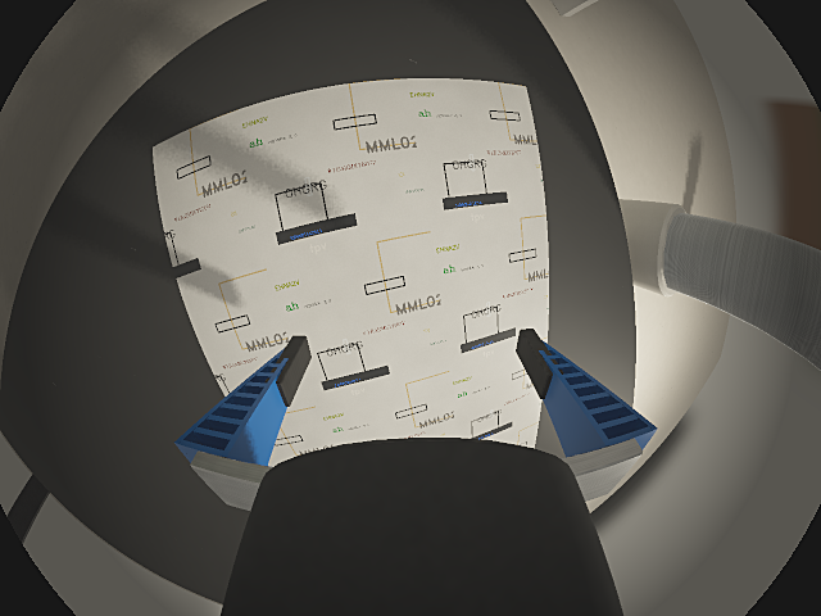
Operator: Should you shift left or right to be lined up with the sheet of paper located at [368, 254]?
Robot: Left!
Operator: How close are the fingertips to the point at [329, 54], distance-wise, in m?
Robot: Roughly 0.148 m.
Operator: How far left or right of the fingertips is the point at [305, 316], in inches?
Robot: My estimate is 2.1 in left.
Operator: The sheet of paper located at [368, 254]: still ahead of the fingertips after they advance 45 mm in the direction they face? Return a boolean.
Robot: False
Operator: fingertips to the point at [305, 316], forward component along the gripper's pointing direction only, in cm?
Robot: Roughly 1.9 cm.
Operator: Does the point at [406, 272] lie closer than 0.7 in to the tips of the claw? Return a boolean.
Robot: False
